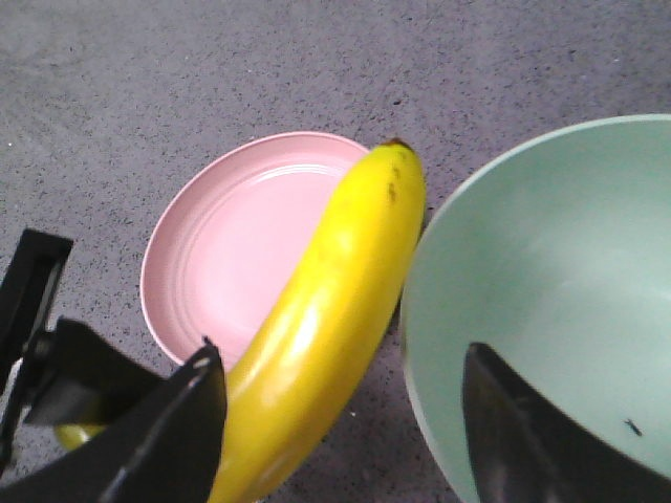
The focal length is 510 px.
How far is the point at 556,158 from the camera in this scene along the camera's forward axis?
0.248 metres

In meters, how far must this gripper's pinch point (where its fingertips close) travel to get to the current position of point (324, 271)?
0.058

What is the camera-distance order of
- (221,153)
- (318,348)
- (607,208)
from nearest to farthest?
1. (318,348)
2. (607,208)
3. (221,153)

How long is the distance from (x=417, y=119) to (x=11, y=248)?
37.9 centimetres

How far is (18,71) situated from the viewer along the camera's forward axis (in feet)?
2.154

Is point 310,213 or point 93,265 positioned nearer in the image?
point 310,213

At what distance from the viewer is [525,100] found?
382 mm

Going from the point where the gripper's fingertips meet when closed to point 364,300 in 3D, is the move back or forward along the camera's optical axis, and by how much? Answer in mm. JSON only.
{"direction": "forward", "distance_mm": 51}

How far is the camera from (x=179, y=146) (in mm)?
477

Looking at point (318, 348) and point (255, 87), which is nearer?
point (318, 348)

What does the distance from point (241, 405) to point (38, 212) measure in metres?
0.416

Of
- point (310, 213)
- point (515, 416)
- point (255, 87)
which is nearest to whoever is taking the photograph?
point (515, 416)

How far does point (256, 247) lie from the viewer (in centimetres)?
38.0

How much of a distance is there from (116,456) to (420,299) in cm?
17.3

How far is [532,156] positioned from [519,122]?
0.464 ft

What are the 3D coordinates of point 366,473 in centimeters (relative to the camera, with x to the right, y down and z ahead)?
(1.4, 12.6, 27.9)

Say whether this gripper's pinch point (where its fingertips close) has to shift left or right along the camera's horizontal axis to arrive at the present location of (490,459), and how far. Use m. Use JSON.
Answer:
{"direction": "right", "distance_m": 0.028}

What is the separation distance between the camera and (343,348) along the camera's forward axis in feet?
0.544

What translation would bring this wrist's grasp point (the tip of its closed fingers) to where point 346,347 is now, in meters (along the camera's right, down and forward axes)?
(0.002, 0.003, 0.049)

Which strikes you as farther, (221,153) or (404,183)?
(221,153)

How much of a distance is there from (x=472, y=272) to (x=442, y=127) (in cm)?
16.7

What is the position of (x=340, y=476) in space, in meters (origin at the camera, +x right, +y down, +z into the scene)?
(0.000, 0.129, 0.282)

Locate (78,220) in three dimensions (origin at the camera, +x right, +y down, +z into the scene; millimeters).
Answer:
(-234, -18, 463)

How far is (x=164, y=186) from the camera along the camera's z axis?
17.86 inches

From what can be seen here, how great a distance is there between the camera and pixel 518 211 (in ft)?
0.869

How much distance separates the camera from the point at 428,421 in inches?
7.83

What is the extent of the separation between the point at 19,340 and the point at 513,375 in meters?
0.159
